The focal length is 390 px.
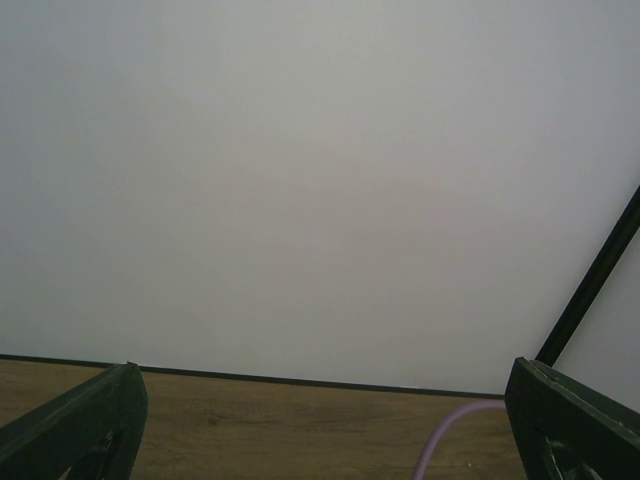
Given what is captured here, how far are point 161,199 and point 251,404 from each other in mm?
339

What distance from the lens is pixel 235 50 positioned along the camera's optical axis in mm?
498

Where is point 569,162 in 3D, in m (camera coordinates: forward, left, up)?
(0.738, -0.467, 0.154)

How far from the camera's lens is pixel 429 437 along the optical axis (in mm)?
681

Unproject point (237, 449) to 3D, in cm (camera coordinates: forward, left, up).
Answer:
(52.3, 11.6, -27.7)

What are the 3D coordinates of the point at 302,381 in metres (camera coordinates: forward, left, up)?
(0.733, 0.040, -0.259)

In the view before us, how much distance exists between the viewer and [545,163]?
72.3 cm

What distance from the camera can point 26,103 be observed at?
1.491ft

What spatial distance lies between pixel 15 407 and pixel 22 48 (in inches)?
16.51

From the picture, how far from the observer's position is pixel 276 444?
1.822 ft

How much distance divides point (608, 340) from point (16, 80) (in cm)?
110.4

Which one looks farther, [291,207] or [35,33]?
[291,207]

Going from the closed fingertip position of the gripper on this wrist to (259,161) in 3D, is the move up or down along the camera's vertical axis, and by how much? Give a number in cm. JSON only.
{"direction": "up", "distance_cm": 15.2}

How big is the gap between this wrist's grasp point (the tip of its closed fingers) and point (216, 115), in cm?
49.5

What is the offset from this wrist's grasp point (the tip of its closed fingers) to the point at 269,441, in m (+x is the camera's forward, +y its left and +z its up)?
(0.460, 0.078, -0.248)

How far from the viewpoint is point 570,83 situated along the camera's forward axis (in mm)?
670

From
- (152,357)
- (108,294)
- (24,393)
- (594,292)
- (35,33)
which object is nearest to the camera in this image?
(35,33)

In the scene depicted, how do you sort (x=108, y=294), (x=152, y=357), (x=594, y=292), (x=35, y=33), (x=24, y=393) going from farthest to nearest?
(x=594, y=292)
(x=152, y=357)
(x=108, y=294)
(x=24, y=393)
(x=35, y=33)

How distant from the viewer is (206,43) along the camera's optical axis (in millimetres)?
484

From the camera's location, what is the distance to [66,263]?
1.764 feet

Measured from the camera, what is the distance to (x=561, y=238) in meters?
0.81

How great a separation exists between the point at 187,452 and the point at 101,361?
223 millimetres

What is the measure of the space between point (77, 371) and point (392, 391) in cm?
56.5

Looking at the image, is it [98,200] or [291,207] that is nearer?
[98,200]

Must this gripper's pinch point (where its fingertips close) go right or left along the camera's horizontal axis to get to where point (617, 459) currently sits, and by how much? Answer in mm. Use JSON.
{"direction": "right", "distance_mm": 45}

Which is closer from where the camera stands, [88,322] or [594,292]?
[88,322]

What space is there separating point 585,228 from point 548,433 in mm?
899
